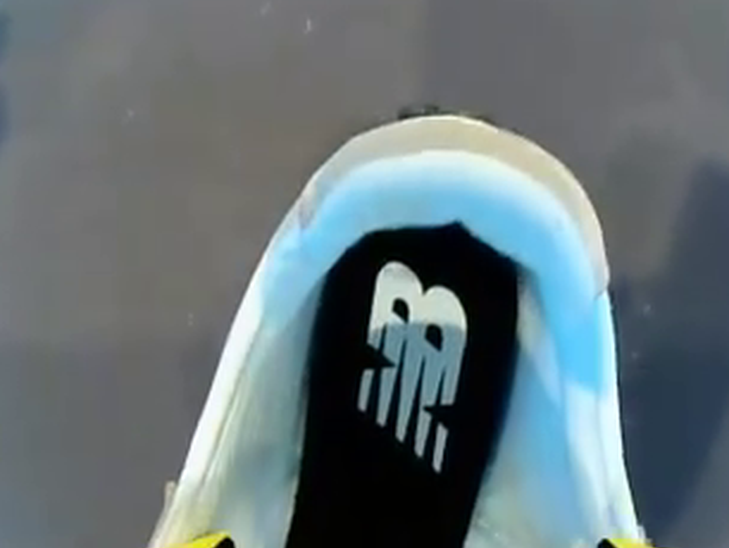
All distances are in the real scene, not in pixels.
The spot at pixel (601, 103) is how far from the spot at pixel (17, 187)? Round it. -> That's roughly 26 cm.
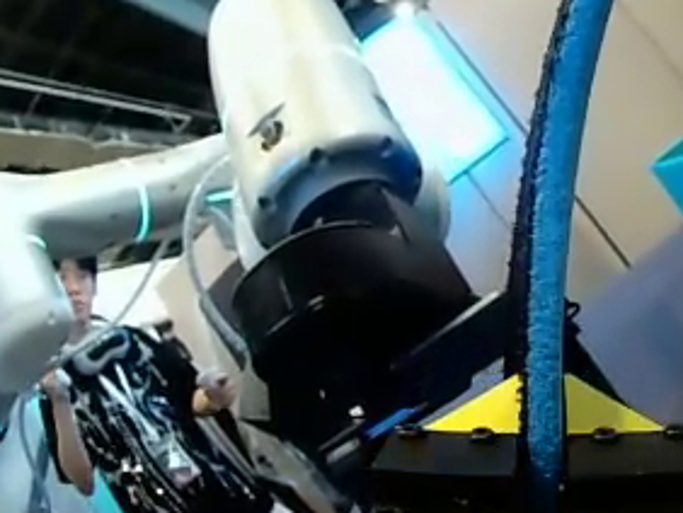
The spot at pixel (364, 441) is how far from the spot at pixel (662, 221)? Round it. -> That's roughly 190 cm.
